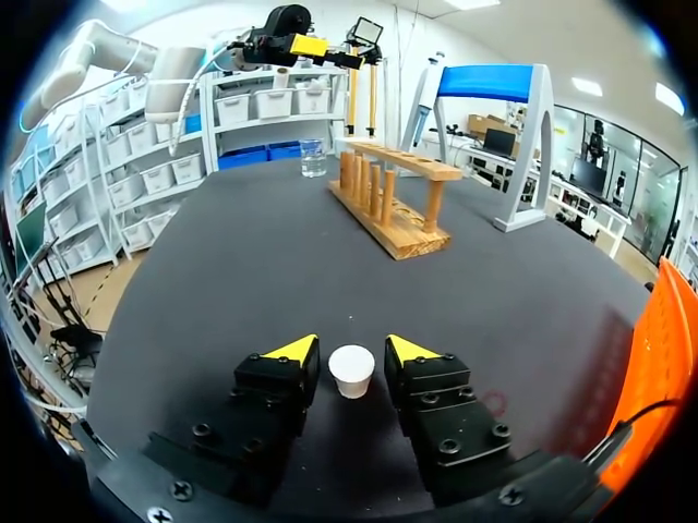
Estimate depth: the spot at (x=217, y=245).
0.239 m
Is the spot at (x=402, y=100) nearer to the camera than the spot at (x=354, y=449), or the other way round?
The spot at (x=354, y=449)
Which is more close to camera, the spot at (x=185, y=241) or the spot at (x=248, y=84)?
The spot at (x=185, y=241)
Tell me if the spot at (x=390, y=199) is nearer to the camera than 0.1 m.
No
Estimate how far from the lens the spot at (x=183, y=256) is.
0.218 m
